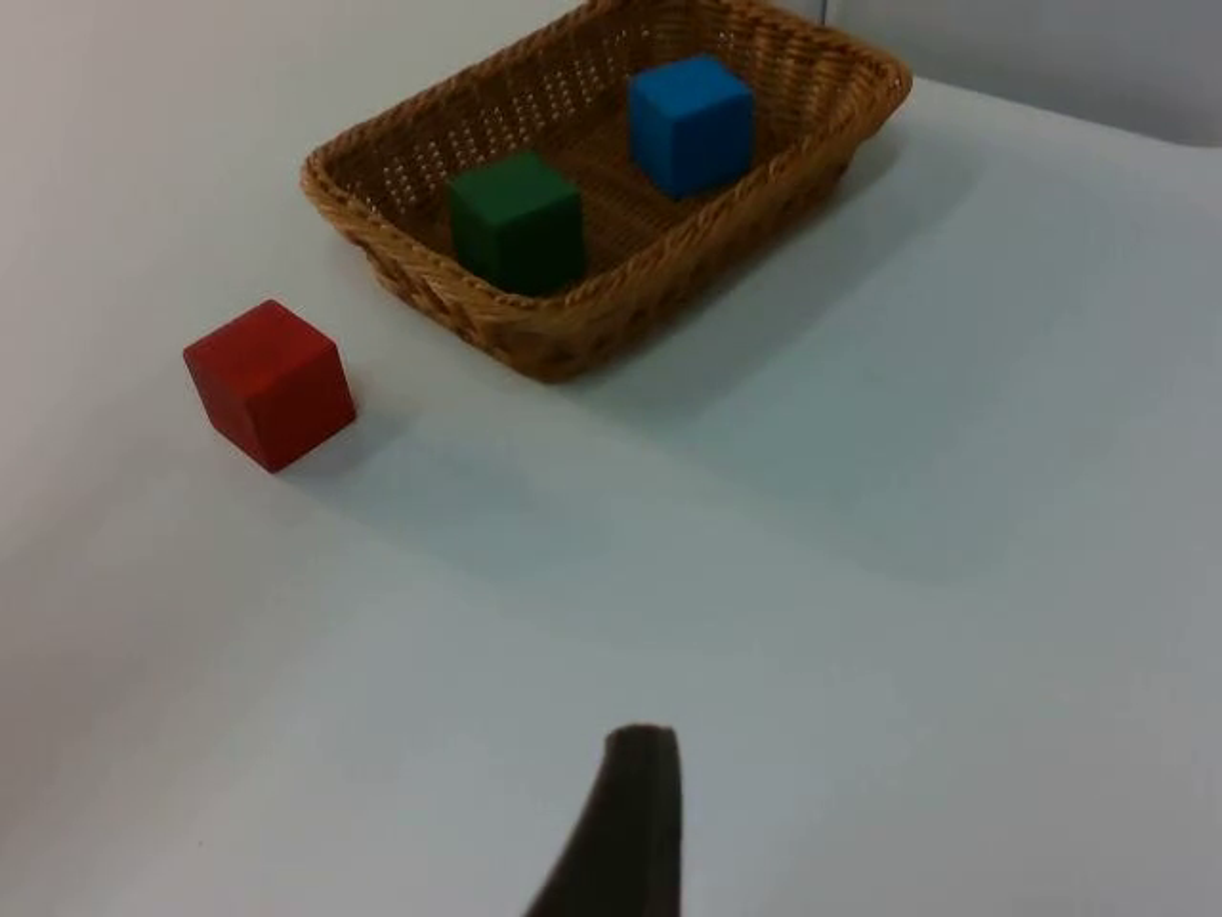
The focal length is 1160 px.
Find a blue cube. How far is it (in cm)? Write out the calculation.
Position in the image: (690, 106)
Edges: (674, 64), (709, 187)
Size in the image = √((709 − 674)² + (187 − 64)²) = 128 px
Real size ≈ 6.7 cm
Distance from the camera = focal length × real size ÷ size in the image = 1160 × 6.7 ÷ 128 = 60.7 cm
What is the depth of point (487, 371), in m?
0.574
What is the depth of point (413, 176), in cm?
62.5
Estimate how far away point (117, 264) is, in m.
0.642
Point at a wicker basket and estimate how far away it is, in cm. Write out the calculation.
Position in the image: (548, 94)
Edges: (393, 291), (857, 42)
Size in the image = √((857 − 393)² + (291 − 42)²) = 527 px
Real size ≈ 28.8 cm
Distance from the camera = focal length × real size ÷ size in the image = 1160 × 28.8 ÷ 527 = 63.4 cm
